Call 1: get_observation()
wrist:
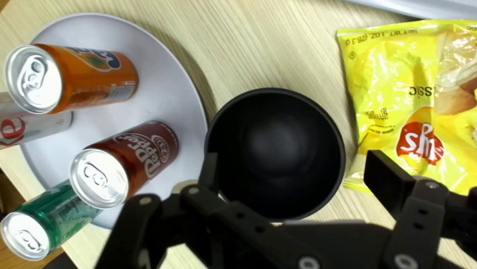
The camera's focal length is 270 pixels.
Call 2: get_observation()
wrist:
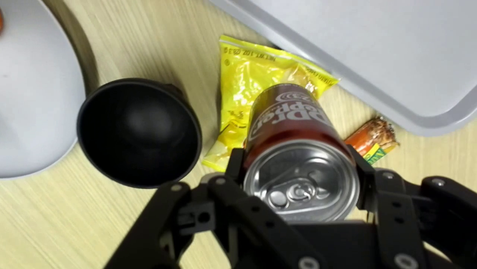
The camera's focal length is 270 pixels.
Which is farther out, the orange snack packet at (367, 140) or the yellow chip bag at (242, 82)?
orange snack packet
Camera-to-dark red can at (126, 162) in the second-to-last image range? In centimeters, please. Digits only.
22.4
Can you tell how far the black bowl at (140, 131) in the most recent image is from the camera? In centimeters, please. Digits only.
32.0
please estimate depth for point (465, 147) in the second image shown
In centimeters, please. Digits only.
36.4
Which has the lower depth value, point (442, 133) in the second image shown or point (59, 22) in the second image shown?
point (59, 22) in the second image shown
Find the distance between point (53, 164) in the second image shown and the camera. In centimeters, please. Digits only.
33.2
